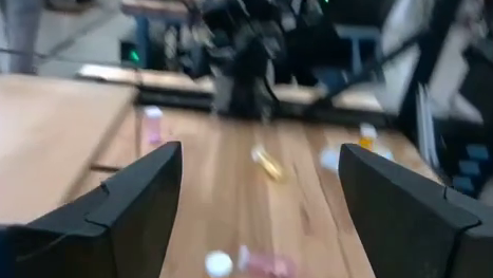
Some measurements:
The bottle near column 219, row 261 sideways from the fingers: how far? A rough figure will do.
=> 0.03 metres left.
How far does the TCP still need to travel forward to reach the level of the bottle near column 219, row 261? A rough figure will do.
=> 0.17 metres.
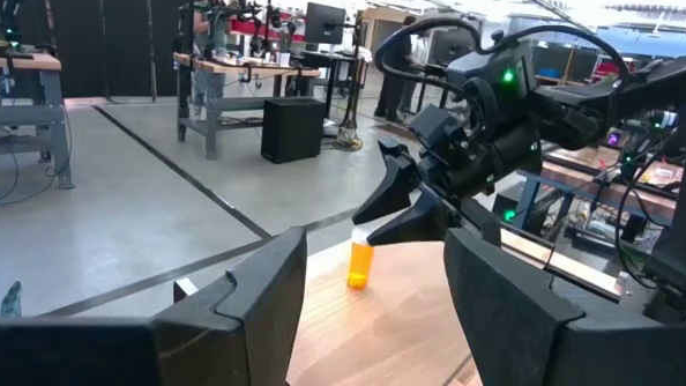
How far does the TCP still need to travel forward to reach the level of the bottle near column 363, row 251? A rough figure will do.
=> 0.23 metres.
